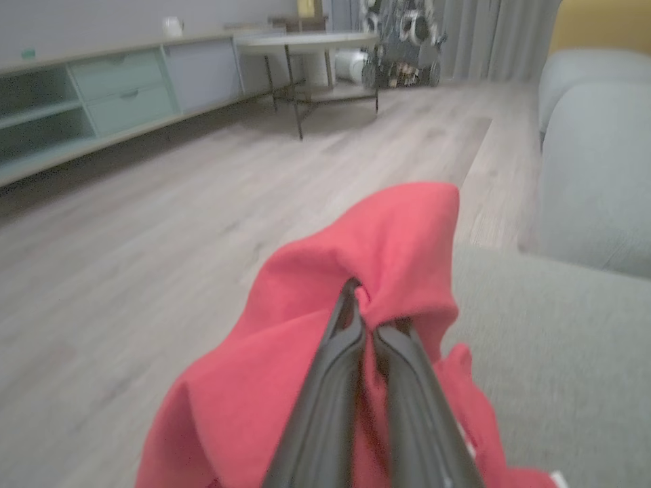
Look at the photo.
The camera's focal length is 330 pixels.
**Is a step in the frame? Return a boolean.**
False

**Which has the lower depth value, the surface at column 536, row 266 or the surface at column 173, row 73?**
The surface at column 536, row 266

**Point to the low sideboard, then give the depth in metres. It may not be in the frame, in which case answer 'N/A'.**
column 36, row 115, 1.36 metres

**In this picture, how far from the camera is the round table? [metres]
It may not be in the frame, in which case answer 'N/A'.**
1.65 metres

